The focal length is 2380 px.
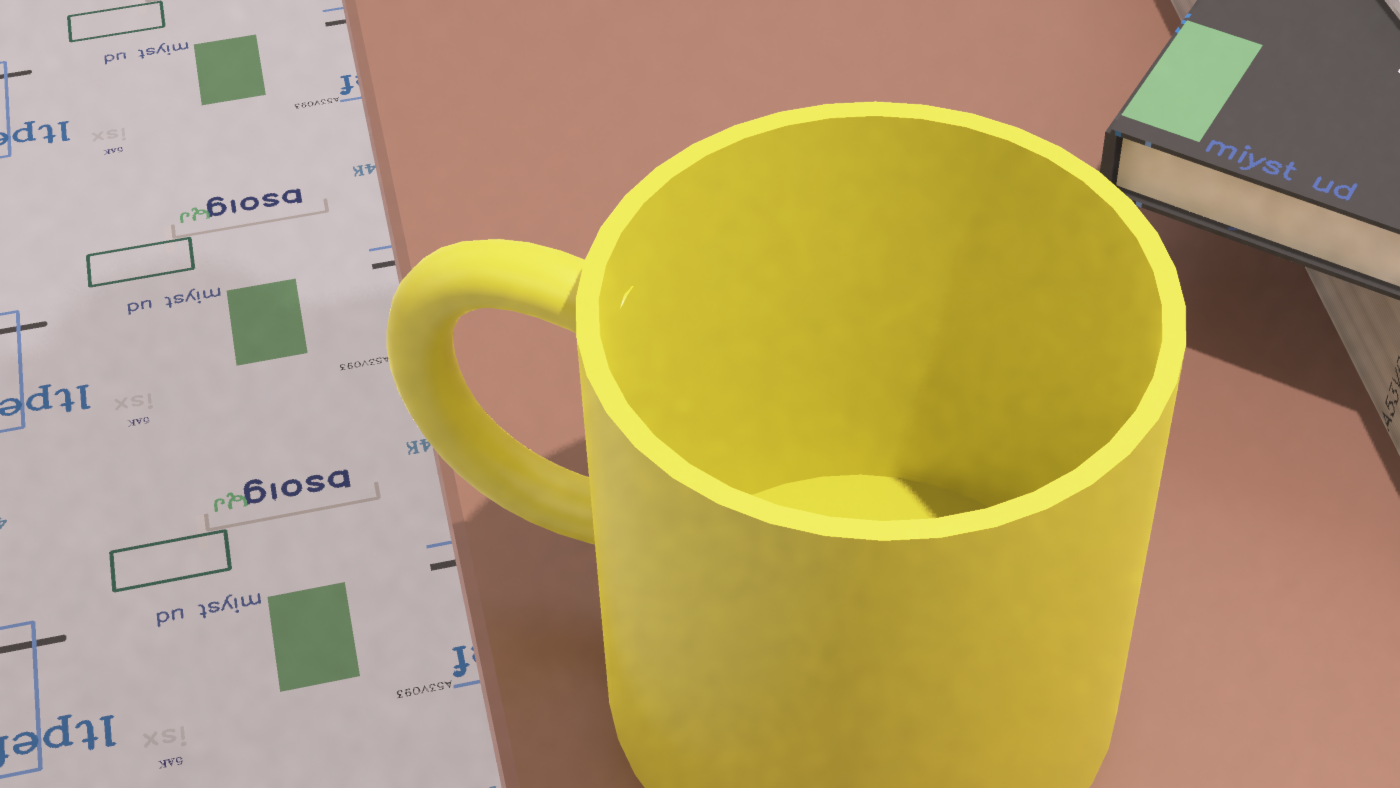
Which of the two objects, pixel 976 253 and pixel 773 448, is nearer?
pixel 976 253

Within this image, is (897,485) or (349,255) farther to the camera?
(349,255)

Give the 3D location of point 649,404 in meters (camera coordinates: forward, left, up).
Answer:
(0.354, 0.007, -0.002)

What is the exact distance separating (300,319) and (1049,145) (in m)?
1.342

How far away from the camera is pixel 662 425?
36.1cm

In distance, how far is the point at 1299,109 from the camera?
39.2 centimetres

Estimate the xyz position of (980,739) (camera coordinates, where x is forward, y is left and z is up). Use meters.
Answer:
(0.320, -0.038, -0.046)

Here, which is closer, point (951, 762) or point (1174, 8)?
point (951, 762)

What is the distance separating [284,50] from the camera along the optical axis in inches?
71.90

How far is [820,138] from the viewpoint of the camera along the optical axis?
0.338 meters

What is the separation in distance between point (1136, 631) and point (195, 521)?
1.204 m

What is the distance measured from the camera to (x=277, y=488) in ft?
5.026

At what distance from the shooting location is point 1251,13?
16.08 inches

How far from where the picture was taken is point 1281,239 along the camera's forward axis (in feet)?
1.277

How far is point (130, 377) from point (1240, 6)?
4.210 ft

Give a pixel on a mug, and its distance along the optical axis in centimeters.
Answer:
(852, 392), 37.9 centimeters

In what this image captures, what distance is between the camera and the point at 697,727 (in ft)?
1.082

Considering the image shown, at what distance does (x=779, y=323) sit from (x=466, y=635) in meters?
1.108
